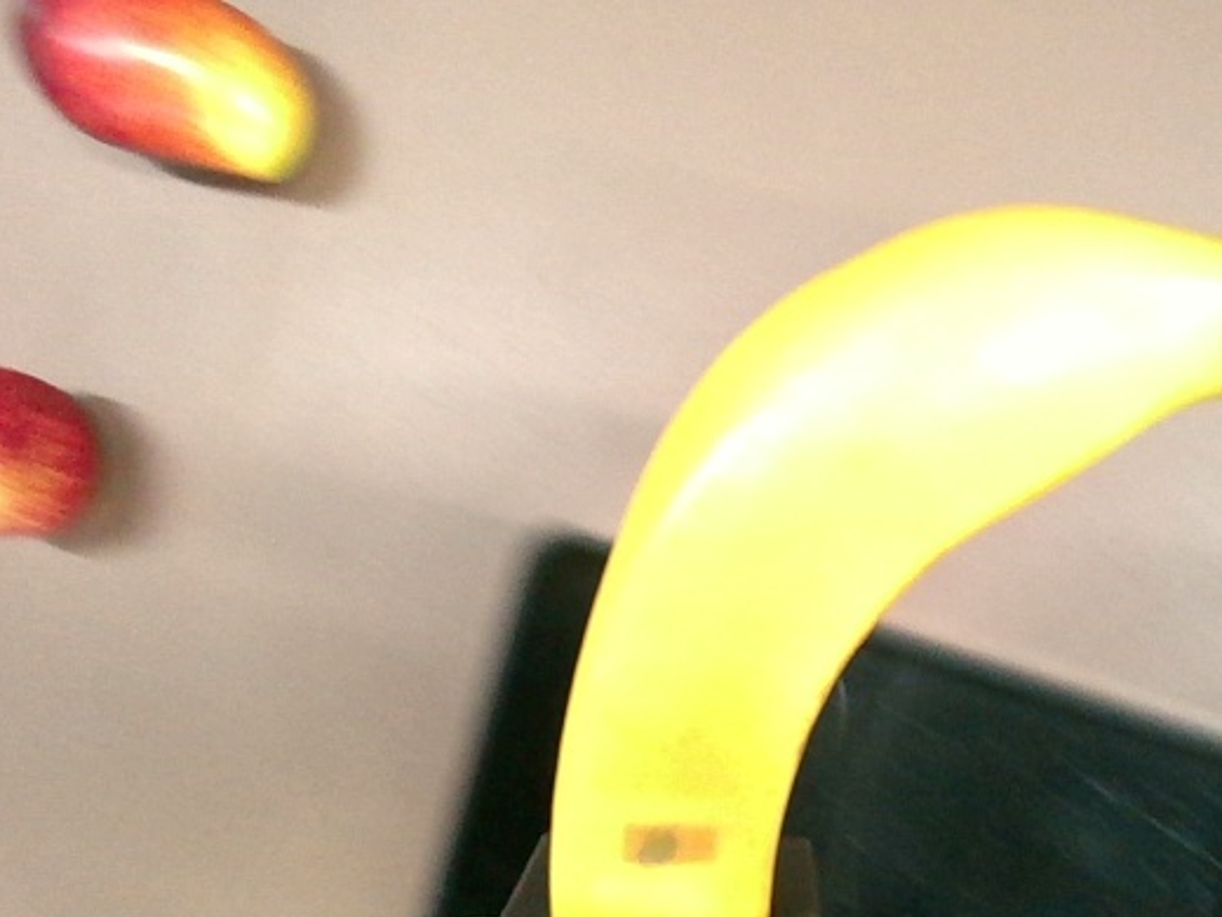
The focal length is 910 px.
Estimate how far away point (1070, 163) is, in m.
0.335
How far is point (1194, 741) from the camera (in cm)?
33.8
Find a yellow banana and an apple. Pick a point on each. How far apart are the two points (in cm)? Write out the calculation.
Yellow banana: at (955, 370), depth ≈ 9.5 cm
Apple: at (36, 469), depth ≈ 36.3 cm
Difference across the image ≈ 30.4 cm
Depth difference = 36.3 − 9.5 = 26.8 cm
Straight-line distance = √(difference across the image² + depth difference²) = √(30.4² + 26.8²) = 40.5 cm
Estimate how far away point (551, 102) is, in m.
0.363
